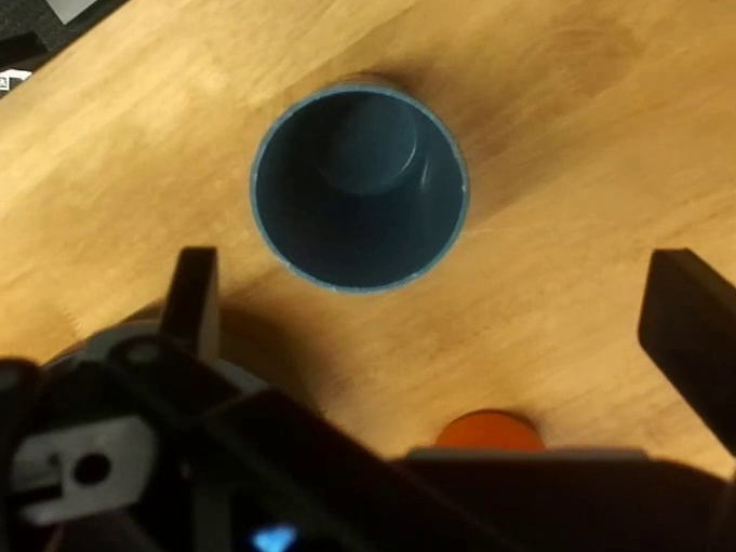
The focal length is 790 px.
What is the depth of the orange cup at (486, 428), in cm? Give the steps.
True span ≈ 4.6 cm
Edge pixels: (444, 427), (539, 431)
Apparent span = √((539 - 444)² + (431 - 427)²) = 95 px
Distance = focal length × true span / apparent span = 790 × 4.6 / 95 = 38.3 cm
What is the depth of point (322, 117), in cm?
35.3
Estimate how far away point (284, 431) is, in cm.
9.1
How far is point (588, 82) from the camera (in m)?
0.340
